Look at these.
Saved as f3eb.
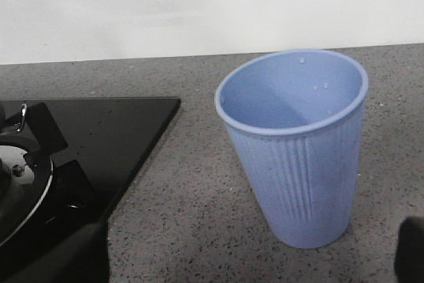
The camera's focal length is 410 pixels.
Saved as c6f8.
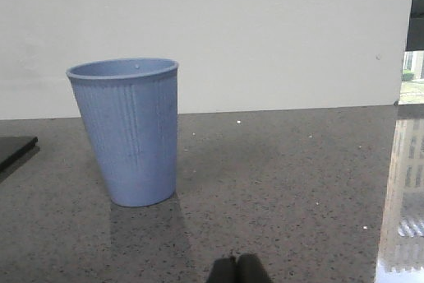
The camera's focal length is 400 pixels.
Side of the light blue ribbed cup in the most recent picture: left.
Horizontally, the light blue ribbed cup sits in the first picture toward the right.
